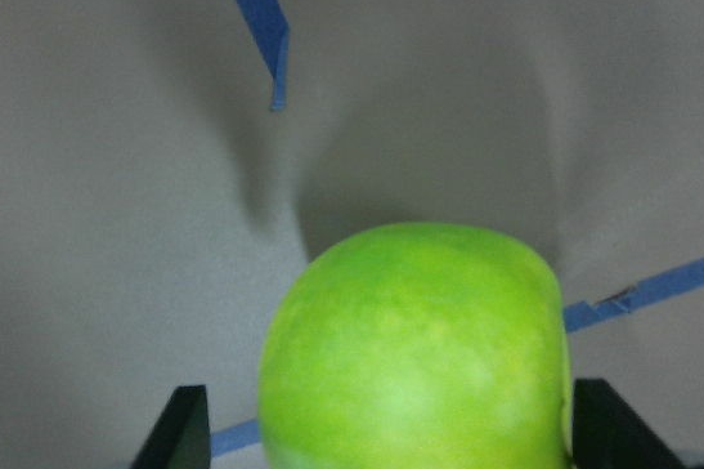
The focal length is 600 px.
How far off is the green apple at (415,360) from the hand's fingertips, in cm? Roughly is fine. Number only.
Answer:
5
